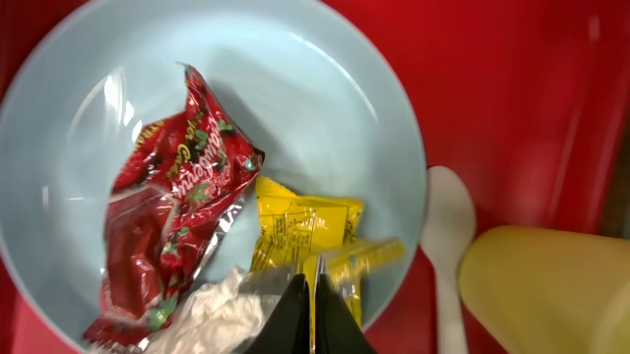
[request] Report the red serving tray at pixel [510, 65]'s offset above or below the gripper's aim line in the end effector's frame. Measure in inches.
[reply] Move the gripper 2.0 in up.
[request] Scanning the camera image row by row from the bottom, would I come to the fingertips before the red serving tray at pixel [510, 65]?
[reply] Yes.
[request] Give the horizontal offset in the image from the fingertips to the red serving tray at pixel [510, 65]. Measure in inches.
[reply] My estimate is 4.3 in to the right.
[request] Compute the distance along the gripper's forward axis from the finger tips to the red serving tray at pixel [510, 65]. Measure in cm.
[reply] It's 11.4 cm.
